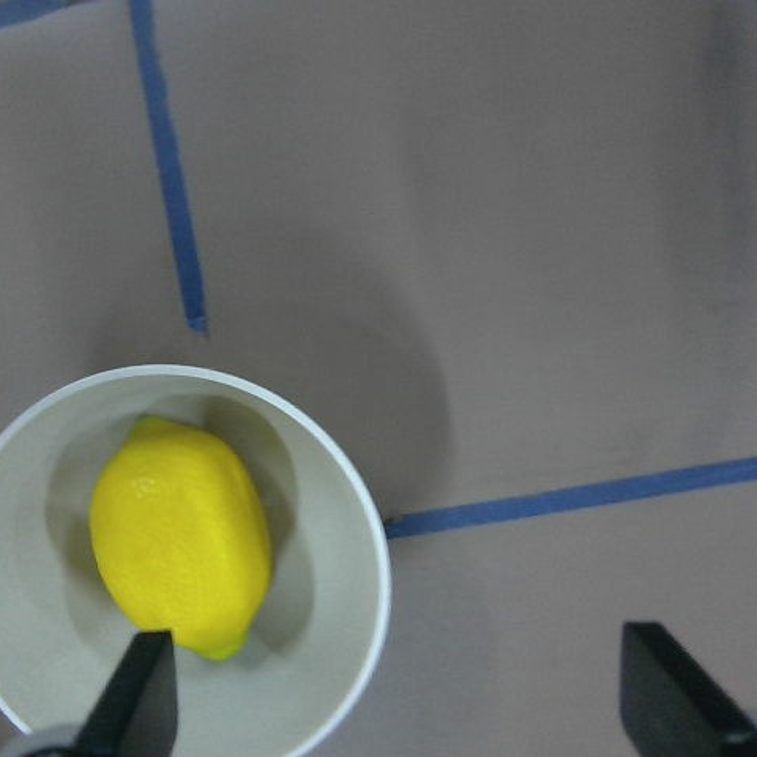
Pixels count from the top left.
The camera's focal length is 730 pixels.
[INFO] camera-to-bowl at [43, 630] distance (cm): 28.1
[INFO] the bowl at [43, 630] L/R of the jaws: left
